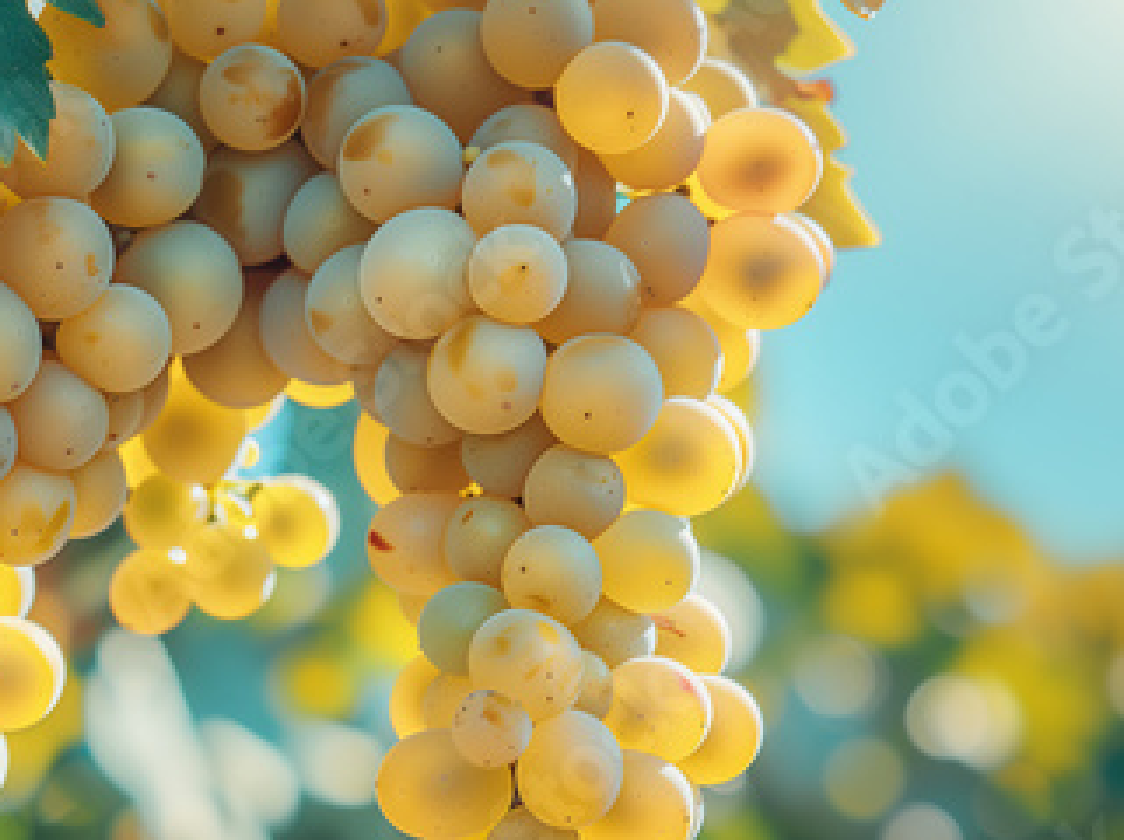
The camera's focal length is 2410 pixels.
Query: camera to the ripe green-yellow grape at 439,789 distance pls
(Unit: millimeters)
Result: 349
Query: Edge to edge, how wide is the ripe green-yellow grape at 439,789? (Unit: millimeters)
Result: 16
